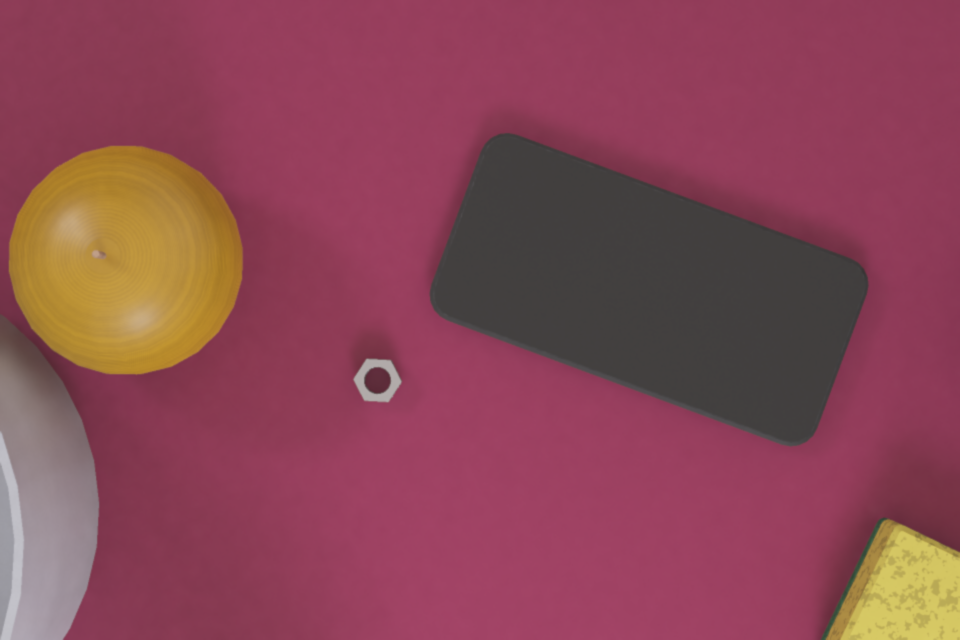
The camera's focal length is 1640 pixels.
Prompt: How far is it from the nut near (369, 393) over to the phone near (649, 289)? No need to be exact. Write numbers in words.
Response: Twelve centimetres.

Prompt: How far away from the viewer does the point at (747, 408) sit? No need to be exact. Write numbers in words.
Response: Sixty-three centimetres.

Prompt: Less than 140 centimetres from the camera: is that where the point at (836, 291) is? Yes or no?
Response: Yes.

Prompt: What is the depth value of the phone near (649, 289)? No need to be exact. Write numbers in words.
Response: Sixty-three centimetres.

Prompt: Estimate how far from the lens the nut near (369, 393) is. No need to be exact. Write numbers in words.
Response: Sixty-three centimetres.

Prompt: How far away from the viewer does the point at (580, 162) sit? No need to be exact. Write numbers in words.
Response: Sixty-four centimetres.

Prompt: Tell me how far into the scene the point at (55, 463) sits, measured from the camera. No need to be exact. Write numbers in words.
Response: Fifty-eight centimetres.

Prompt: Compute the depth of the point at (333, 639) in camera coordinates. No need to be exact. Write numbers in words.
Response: Sixty-four centimetres.

